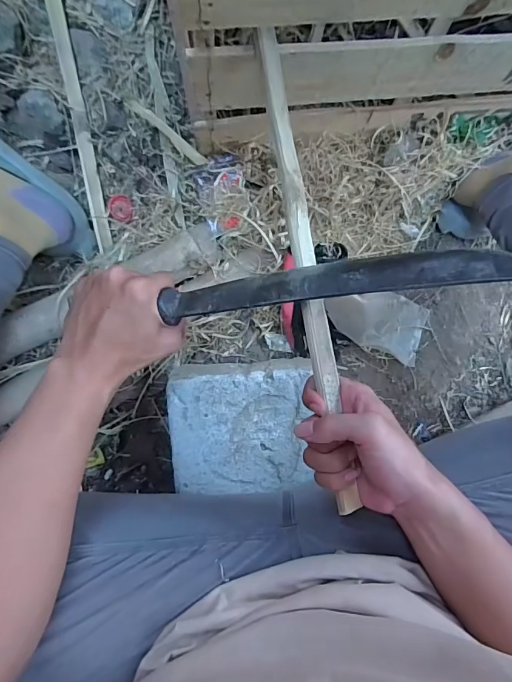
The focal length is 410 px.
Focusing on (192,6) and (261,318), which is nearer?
(192,6)

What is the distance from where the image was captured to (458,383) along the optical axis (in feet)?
2.015

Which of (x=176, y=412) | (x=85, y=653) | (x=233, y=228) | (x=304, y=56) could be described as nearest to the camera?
(x=85, y=653)

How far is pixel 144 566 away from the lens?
33.0 centimetres

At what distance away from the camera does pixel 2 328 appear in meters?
0.511

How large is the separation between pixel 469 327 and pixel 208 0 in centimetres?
52.6

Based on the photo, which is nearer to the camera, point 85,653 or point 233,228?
point 85,653

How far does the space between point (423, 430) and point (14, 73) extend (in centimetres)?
74.6

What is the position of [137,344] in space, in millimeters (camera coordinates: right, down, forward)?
(-99, 6, 363)

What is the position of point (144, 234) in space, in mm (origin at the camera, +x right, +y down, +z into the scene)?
(-143, -138, 569)

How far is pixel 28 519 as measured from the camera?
11.52 inches

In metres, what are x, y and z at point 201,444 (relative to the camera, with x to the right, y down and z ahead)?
(-0.061, 0.126, 0.484)

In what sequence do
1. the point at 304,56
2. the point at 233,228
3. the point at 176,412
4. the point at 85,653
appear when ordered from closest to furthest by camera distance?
1. the point at 85,653
2. the point at 304,56
3. the point at 176,412
4. the point at 233,228

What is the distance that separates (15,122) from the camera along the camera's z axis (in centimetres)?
57.1

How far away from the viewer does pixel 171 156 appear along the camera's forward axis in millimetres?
573

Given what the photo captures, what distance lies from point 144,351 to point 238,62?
274 mm

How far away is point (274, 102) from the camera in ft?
1.179

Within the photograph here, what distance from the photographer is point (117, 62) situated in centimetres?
58.7

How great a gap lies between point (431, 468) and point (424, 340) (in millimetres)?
356

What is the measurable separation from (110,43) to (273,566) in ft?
2.178

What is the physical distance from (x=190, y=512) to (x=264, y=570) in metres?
0.094

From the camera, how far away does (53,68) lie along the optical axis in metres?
0.596
